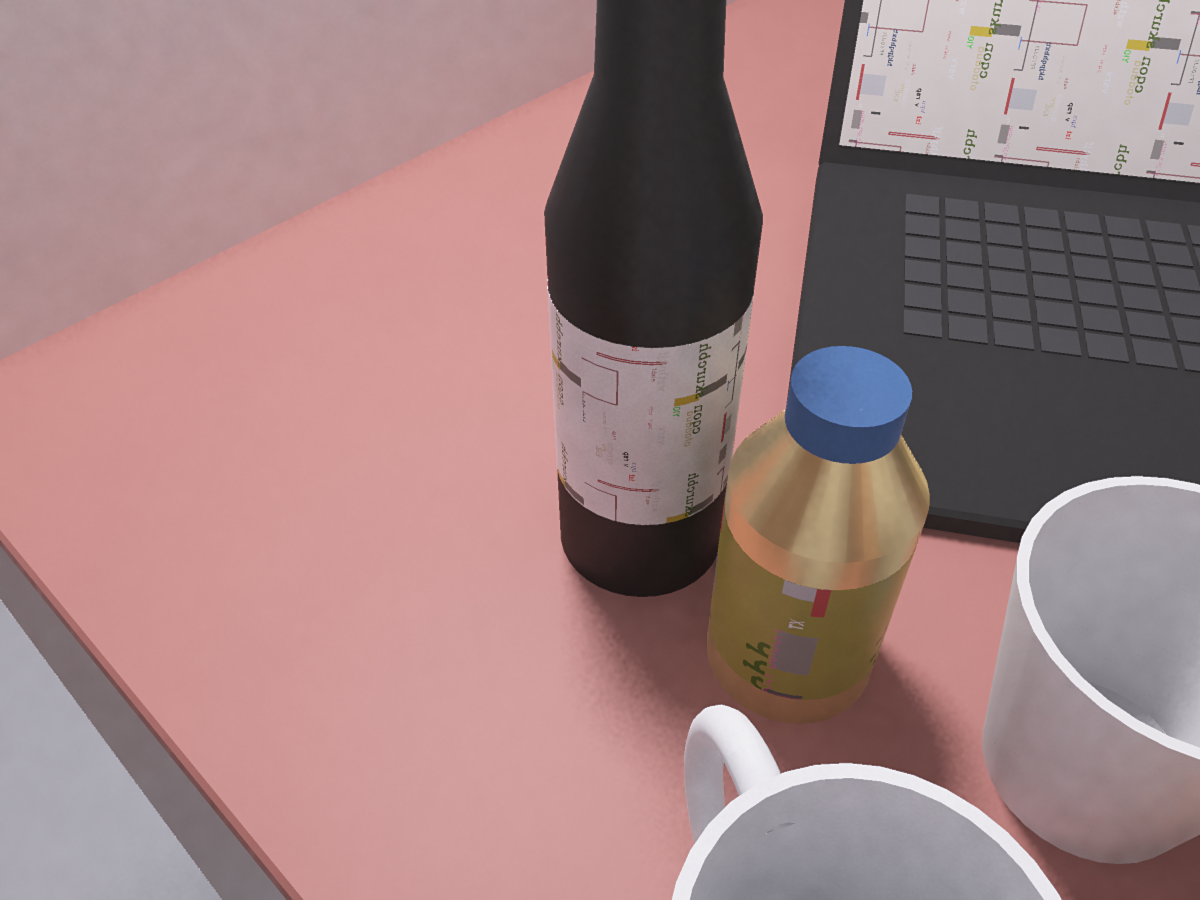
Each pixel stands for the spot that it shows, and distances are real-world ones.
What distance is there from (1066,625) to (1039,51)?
0.317 metres

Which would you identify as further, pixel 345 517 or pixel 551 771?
pixel 345 517

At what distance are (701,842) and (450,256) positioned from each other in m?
0.365

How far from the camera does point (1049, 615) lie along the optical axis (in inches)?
12.16

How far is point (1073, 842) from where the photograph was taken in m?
0.288

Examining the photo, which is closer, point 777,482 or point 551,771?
point 777,482

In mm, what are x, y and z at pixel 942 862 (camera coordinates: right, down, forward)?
(69, 83, 205)

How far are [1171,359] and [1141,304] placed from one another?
37 millimetres

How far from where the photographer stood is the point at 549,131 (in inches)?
22.91

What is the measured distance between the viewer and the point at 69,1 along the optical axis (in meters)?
0.394

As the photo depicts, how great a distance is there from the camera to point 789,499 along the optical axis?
0.264 metres

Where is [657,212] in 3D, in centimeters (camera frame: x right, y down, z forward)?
(1.4, -5.9, 25.1)

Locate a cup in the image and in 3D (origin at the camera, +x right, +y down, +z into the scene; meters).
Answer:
(1126,648), at (0.164, 0.062, 0.317)

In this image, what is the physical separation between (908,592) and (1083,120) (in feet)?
0.950

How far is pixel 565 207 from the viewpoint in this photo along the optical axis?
0.264 metres

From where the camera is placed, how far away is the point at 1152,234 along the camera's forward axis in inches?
19.16

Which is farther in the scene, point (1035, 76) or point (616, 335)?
point (1035, 76)

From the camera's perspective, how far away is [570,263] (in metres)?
0.267
